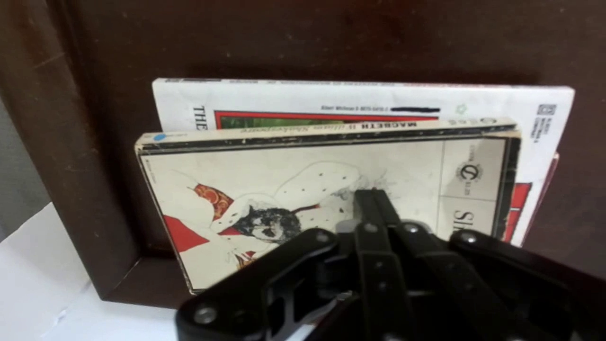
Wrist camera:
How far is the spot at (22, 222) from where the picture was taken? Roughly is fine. 1215 mm.
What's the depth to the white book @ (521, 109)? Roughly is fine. 152 mm.
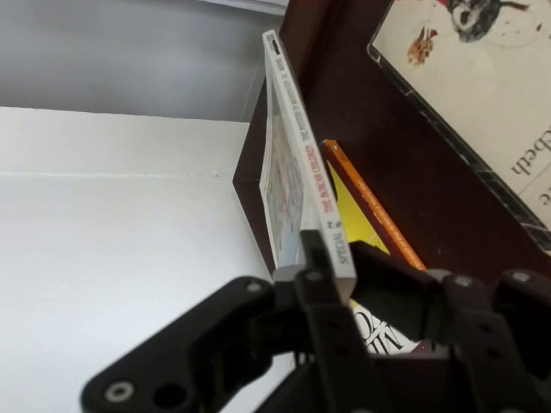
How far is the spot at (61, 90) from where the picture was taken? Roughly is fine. 1364 mm.
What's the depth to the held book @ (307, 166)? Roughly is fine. 173 mm.
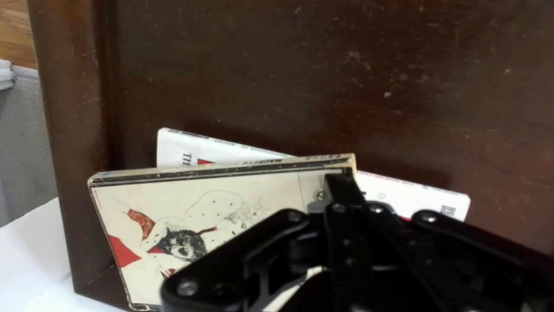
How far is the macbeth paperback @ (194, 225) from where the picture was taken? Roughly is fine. 203 mm.
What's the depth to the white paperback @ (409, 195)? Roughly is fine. 180 mm.
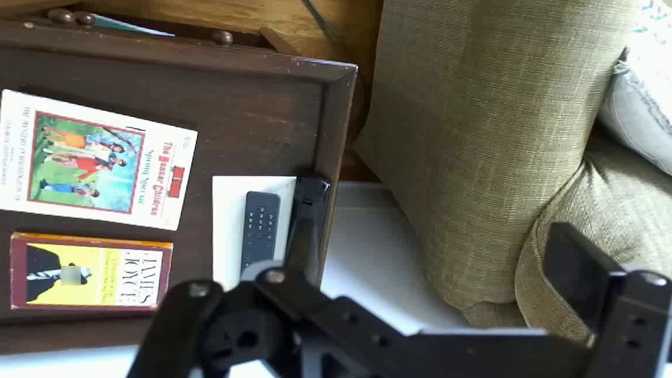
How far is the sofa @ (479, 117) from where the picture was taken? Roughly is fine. 765 mm.
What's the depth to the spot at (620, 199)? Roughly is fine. 729 mm.
